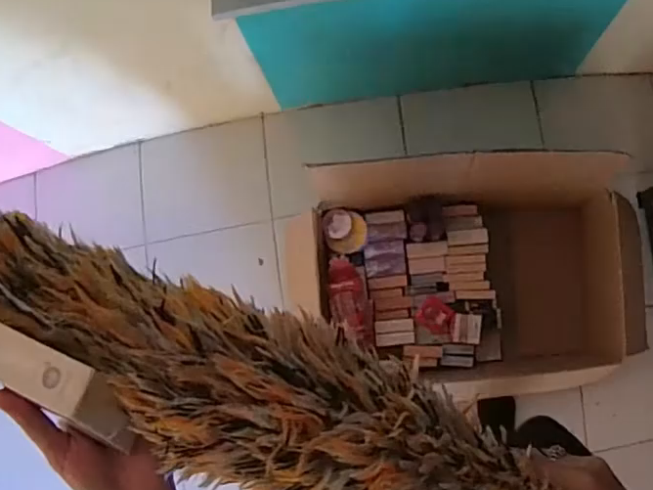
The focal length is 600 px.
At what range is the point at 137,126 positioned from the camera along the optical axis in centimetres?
123.6

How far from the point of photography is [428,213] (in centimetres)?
112.8

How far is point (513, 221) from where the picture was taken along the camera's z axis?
1186 millimetres

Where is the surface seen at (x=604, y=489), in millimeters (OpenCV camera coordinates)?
(162, 143, 306)

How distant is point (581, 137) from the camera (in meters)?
1.222

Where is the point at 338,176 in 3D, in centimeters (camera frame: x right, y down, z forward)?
(2.0, -11.5, 101.7)

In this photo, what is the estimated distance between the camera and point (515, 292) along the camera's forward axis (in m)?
1.192

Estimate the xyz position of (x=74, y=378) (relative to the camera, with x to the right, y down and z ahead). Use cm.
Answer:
(-11.4, 5.5, 24.8)

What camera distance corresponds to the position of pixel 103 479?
1.053 feet

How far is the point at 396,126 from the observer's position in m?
1.303

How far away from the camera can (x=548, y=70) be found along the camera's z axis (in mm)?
1169

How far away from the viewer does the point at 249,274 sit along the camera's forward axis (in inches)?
51.14
